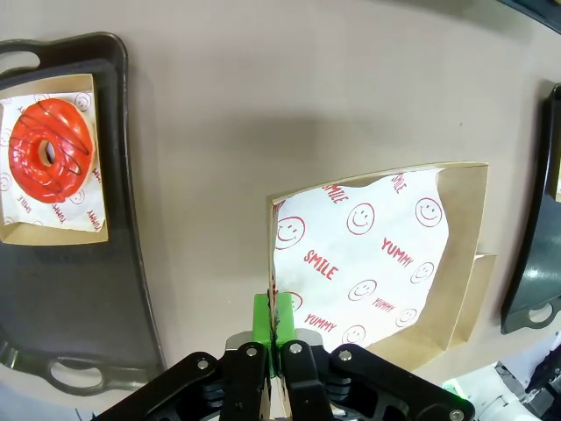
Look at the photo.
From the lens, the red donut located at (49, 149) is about 8.5 in away.
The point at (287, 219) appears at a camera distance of 5.7 in.
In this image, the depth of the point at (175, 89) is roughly 9.9 in.
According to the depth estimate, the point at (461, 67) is 10.9 in from the camera.
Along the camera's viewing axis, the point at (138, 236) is 11.3 in out.
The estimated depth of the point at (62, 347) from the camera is 12.4 in.
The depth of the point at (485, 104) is 11.6 in.
